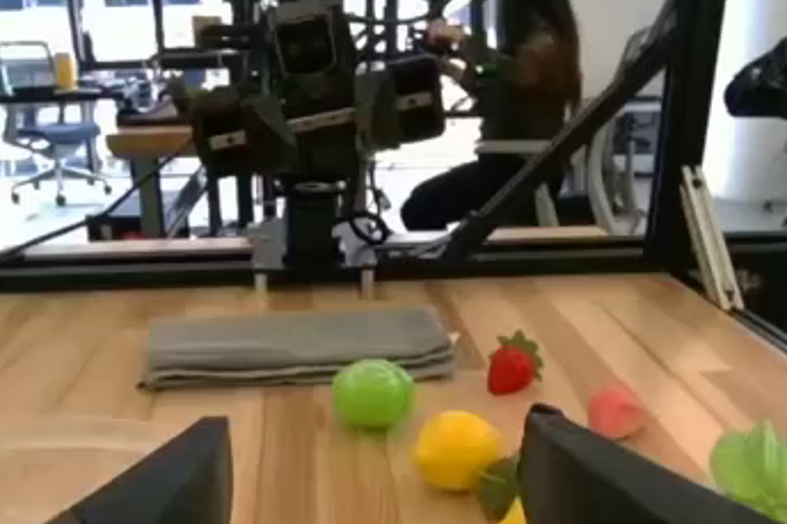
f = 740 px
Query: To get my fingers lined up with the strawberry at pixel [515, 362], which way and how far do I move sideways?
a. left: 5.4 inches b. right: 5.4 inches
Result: b
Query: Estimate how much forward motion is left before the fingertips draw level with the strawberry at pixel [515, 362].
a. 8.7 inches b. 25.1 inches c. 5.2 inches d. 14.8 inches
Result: d
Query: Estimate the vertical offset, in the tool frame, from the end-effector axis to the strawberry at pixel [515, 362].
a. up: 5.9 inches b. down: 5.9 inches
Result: b
